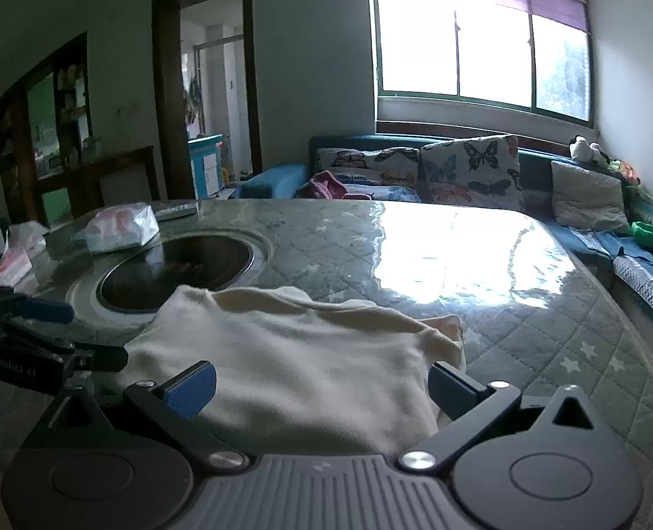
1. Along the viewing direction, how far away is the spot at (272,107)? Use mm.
Roughly 2049 millimeters.
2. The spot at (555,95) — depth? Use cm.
Roughly 214.5 centimeters.
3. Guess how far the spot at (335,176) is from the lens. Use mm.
Roughly 1865 millimeters.
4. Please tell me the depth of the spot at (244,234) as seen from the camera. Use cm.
Roughly 54.8 centimeters.
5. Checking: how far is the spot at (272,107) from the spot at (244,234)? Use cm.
Roughly 183.5 centimeters.
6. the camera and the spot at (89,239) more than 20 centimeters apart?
Yes.
